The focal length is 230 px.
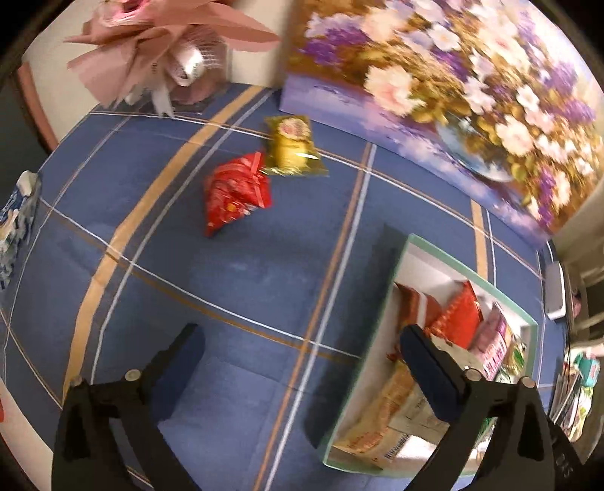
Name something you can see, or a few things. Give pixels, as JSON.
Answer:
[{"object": "pink wrapped bouquet", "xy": [158, 49]}]

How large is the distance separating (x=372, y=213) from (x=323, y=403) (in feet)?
0.689

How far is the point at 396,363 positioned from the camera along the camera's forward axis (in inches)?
7.31

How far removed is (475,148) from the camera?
248 mm

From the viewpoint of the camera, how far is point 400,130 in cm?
28.2

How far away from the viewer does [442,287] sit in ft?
0.767

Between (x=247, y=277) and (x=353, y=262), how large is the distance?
4.16 inches

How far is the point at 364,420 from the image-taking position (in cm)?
15.8

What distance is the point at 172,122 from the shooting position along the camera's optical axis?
284mm

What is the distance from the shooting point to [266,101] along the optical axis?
12.97 inches

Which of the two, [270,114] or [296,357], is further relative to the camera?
[270,114]

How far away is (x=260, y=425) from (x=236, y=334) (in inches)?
3.38

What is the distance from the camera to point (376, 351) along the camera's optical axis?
0.197m

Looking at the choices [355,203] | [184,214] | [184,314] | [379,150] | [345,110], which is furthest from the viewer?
[379,150]

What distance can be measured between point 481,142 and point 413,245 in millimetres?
220

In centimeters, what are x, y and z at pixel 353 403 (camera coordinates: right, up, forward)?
(4.8, -13.0, 17.6)

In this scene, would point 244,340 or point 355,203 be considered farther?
point 355,203

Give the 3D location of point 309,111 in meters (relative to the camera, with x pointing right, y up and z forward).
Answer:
(0.013, 0.228, 0.306)
